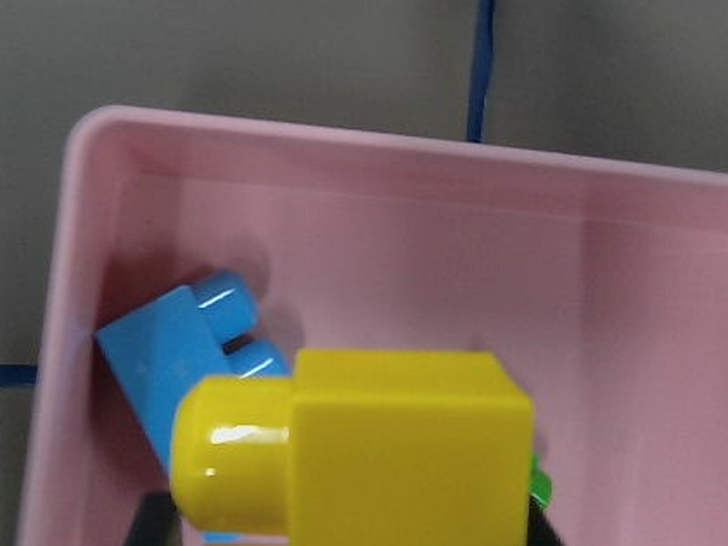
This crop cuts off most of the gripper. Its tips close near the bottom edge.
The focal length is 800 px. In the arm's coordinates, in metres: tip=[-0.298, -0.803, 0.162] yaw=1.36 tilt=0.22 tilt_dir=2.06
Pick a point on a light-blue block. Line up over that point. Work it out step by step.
Light-blue block: at (168, 344)
Where the gripper would land: (345, 523)
Error right in the image ~ -0.032 m
Error up in the image ~ 0.022 m
Image right, in the arm's axes = (cos(yaw), sin(yaw)) = (cos(1.36), sin(1.36)) = (0.209, 0.978)
Image up, in the arm's axes = (-sin(yaw), cos(yaw)) = (-0.978, 0.209)
Move = error right * image right + error up * image up = -0.032 * (0.209, 0.978) + 0.022 * (-0.978, 0.209) = (-0.028, -0.027) m
Target = tip + move = (-0.298, -0.803) + (-0.028, -0.027) = (-0.326, -0.830) m
Length of the move = sqrt((-0.028)**2 + (-0.027)**2) = 0.039 m
Lined up to begin with (within 0.02 m)? 0.039 >= 0.02, so no
